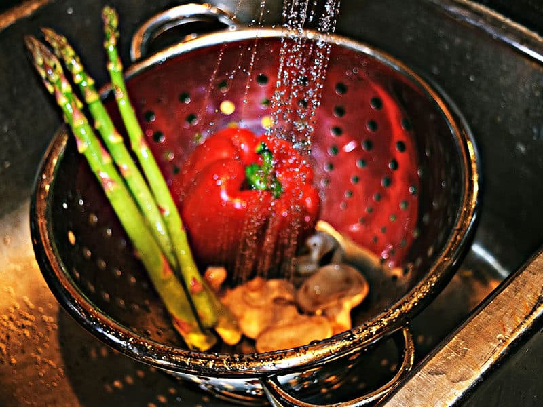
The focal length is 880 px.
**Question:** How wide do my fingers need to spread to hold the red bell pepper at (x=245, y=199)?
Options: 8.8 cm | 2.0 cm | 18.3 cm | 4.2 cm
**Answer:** 8.8 cm

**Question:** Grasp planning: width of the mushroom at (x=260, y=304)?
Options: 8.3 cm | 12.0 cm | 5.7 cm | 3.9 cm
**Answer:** 3.9 cm

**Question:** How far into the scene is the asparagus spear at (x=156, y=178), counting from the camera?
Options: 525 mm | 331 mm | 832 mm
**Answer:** 525 mm

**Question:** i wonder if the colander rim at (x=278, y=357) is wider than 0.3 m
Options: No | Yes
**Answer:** No

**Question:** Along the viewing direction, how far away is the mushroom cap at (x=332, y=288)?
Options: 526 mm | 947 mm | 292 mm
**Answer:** 526 mm

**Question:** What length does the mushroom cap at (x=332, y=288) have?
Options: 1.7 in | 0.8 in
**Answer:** 1.7 in

